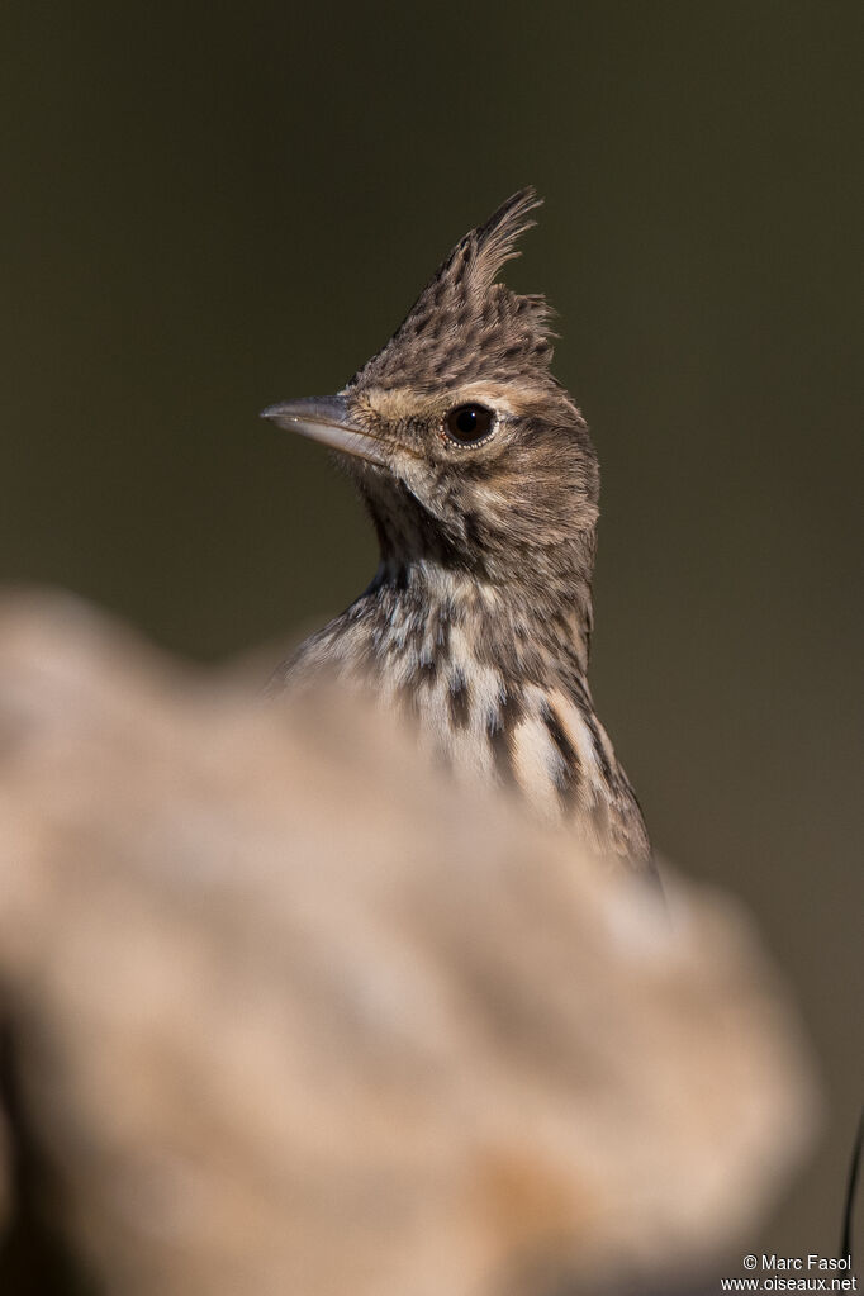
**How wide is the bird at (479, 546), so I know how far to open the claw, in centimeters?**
About 4.7 centimeters

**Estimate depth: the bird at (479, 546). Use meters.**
About 0.380 meters

